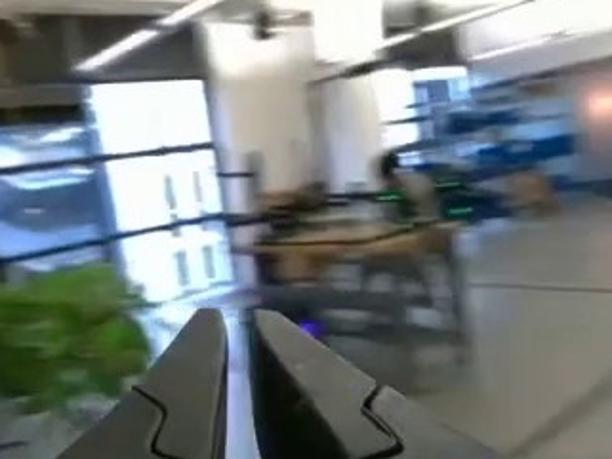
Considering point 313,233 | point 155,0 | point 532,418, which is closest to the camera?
point 532,418

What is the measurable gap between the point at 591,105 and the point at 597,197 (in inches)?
27.78

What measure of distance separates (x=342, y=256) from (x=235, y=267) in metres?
1.761

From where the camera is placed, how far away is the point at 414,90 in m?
5.442

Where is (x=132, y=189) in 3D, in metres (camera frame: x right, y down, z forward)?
(-1.396, -0.323, 4.847)

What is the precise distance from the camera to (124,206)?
479.3cm

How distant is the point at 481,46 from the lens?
549.1cm

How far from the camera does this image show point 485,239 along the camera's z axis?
584.9cm

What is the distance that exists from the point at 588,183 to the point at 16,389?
534.9 centimetres

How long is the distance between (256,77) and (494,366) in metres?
2.922

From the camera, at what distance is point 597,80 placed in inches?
205.69

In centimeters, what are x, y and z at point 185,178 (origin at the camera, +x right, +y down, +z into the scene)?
(-100.7, -42.8, 509.0)

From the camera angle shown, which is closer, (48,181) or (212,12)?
(48,181)

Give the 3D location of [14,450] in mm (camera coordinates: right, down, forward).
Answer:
(-1519, 1161, 3016)

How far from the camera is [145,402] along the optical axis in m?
0.070

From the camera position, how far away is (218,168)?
5.164 meters

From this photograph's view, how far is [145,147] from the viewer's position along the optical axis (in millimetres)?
4925

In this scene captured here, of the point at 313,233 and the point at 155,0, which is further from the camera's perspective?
the point at 155,0

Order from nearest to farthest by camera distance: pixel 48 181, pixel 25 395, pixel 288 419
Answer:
pixel 288 419 → pixel 25 395 → pixel 48 181

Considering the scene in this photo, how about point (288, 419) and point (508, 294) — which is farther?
point (508, 294)

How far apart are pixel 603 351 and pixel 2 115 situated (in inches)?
163.79

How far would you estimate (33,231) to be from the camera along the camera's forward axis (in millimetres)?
4377

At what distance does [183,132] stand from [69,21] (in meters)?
1.252
